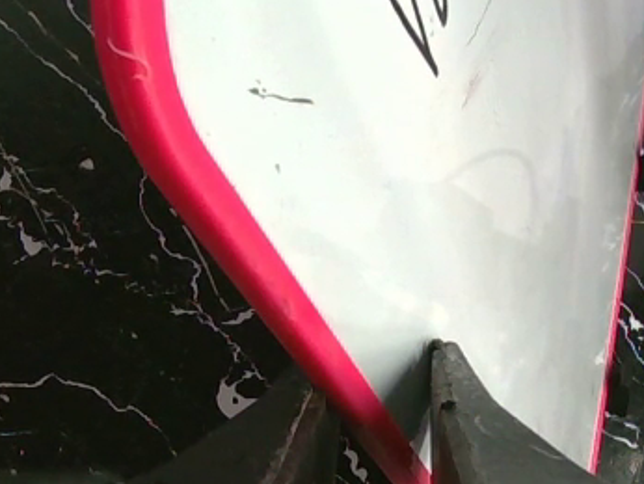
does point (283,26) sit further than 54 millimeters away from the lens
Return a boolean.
true
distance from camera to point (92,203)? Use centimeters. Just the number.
25.8
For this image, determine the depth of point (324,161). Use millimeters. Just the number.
110
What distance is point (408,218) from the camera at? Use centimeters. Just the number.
13.7
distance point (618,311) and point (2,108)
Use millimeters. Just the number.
293
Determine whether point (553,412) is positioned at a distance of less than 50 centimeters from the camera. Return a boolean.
true
